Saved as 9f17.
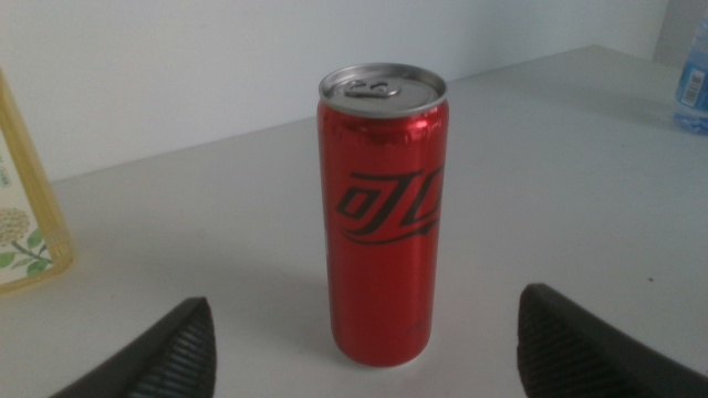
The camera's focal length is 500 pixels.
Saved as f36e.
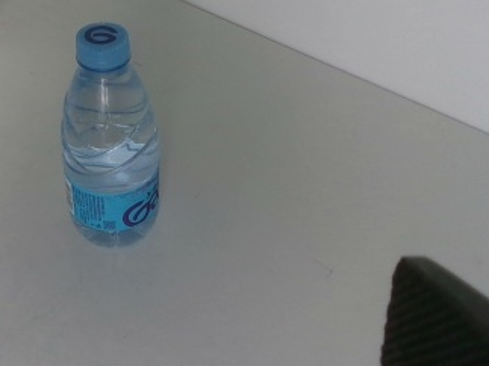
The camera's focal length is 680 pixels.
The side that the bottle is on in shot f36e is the left.
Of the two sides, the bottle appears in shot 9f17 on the left.
